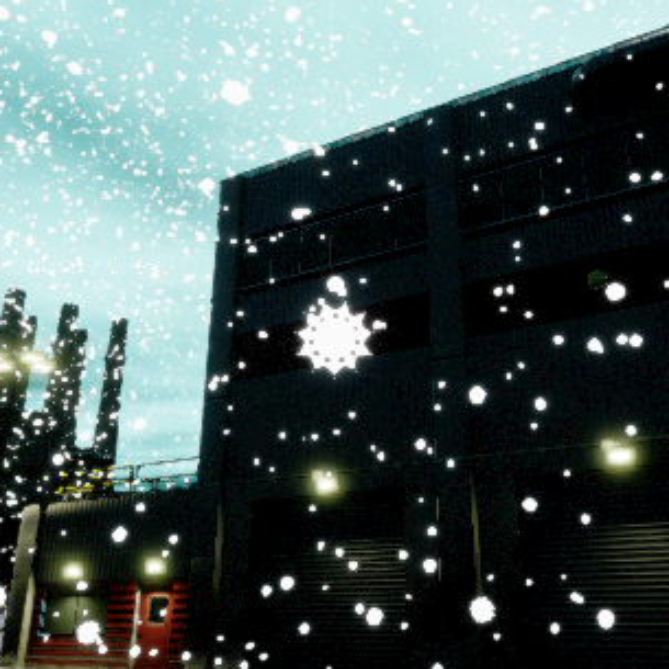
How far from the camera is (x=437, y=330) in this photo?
59.5 feet

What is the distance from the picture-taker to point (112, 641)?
75.0 ft

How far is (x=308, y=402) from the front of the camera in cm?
2047

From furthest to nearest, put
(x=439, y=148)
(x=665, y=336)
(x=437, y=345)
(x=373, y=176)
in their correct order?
1. (x=373, y=176)
2. (x=439, y=148)
3. (x=437, y=345)
4. (x=665, y=336)

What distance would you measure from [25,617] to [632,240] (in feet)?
72.4

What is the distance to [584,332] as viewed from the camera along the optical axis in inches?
625

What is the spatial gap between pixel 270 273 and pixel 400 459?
25.4 ft

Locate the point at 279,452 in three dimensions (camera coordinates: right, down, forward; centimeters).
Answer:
(-138, 324, 2068)

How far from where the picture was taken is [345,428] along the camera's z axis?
63.9 feet

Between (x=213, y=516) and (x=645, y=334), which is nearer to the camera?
(x=645, y=334)

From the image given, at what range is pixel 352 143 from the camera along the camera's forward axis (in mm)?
21784

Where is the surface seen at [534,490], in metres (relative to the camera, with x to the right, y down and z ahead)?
(4.71, 3.61, 16.20)

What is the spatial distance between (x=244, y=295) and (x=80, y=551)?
9.66m

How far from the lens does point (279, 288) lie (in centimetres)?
2218

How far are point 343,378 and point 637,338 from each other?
13.6 metres

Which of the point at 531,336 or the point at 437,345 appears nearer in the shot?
the point at 531,336

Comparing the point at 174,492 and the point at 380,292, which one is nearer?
the point at 380,292

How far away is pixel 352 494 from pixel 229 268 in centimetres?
848

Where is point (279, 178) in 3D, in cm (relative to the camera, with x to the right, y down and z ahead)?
(-168, -518, 2335)

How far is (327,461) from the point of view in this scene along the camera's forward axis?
772 inches

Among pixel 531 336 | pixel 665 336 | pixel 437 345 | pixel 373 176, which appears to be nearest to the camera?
pixel 665 336

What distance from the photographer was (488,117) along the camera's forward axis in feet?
62.0

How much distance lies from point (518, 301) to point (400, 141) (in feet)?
21.8
